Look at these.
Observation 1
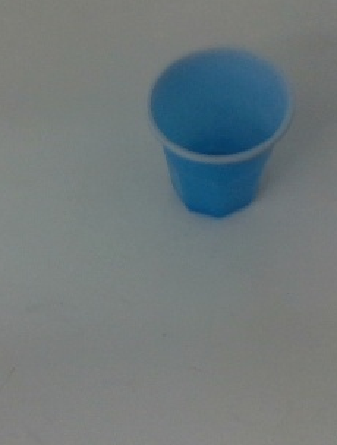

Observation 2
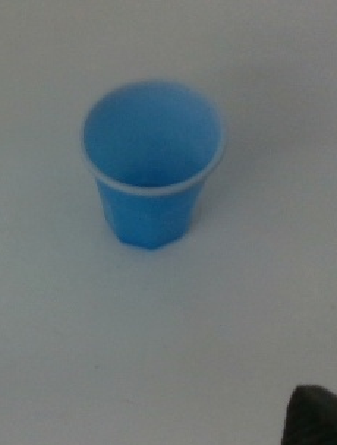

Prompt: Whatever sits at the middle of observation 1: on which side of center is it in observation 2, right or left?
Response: Left.

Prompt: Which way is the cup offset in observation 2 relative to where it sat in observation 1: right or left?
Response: Left.

